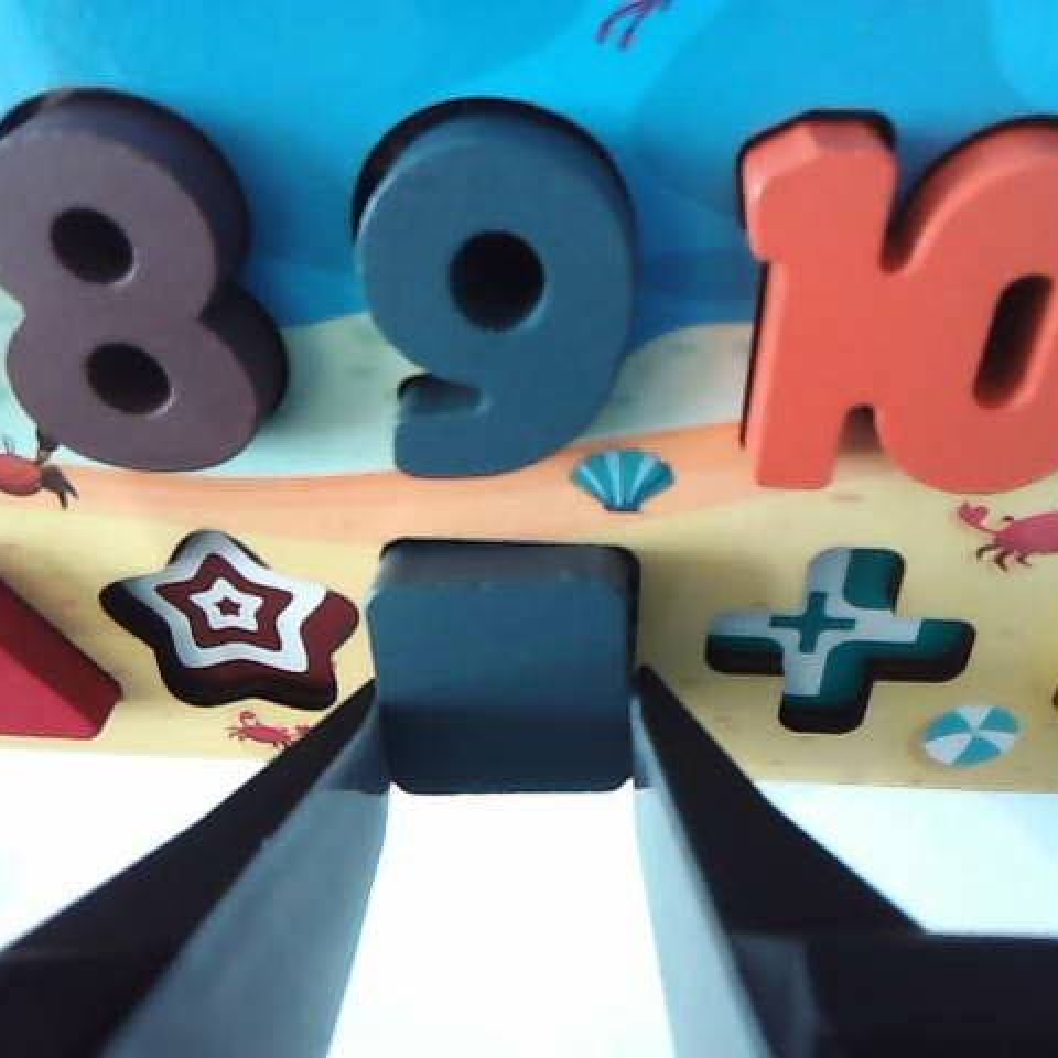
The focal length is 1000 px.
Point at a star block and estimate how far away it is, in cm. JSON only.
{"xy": [234, 629], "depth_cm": 14.3}
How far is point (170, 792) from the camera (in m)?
0.162
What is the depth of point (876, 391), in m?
0.102
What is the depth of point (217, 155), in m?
0.097
